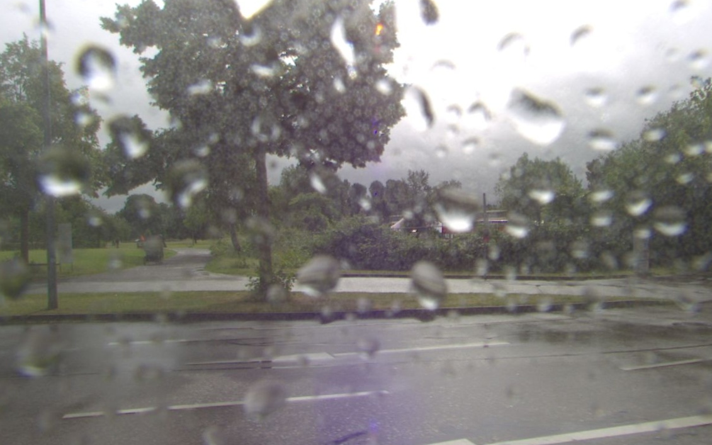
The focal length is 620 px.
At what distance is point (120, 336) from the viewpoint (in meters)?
10.7

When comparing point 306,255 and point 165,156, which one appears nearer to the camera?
point 165,156

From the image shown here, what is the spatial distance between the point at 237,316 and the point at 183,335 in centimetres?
269

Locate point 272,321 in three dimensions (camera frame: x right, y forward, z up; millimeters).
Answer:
(-1778, 13160, -2034)

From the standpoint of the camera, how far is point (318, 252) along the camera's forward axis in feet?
107

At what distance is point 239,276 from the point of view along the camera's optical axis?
2289 centimetres

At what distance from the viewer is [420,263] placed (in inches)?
1052

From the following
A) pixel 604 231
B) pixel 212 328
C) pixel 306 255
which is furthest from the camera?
pixel 306 255

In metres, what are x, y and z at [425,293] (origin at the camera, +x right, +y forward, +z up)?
(1.96, 17.10, -1.91)

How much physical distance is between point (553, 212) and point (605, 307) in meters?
13.8

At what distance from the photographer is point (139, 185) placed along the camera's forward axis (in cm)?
1559

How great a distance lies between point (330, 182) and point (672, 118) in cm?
2369

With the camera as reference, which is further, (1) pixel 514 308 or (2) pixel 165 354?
(1) pixel 514 308

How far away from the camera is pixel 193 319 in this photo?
43.5 feet

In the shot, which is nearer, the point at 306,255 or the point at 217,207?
the point at 306,255

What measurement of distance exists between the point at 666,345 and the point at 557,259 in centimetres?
1637

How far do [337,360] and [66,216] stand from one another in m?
22.5

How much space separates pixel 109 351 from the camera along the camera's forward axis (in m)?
9.11

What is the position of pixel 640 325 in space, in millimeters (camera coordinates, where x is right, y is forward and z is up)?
(5272, 11257, -1839)

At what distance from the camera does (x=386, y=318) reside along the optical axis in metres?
13.4

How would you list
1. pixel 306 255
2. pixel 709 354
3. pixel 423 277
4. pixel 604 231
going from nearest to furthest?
1. pixel 709 354
2. pixel 423 277
3. pixel 604 231
4. pixel 306 255

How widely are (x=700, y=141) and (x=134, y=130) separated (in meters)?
25.8

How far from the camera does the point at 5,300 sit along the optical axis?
658 inches
